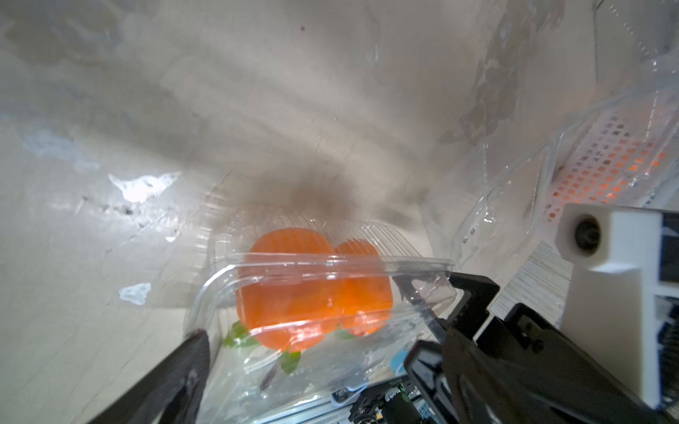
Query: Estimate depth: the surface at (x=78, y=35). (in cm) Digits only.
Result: 9.4
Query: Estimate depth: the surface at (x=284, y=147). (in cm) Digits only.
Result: 15.6
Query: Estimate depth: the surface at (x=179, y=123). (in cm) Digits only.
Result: 12.3
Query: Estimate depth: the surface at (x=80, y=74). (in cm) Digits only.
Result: 9.9
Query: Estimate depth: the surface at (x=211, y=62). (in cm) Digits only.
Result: 11.8
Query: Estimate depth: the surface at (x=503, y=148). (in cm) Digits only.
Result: 29.1
